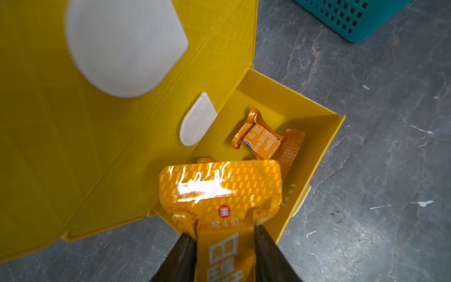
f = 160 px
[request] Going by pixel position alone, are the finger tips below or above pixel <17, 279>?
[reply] above
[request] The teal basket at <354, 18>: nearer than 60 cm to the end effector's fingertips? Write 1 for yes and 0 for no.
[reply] 1
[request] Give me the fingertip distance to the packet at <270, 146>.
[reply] 13.3 cm
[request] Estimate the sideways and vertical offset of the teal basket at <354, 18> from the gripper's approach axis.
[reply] right by 17.4 cm; up by 13.2 cm
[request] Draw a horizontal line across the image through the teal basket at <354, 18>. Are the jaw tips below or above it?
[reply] below
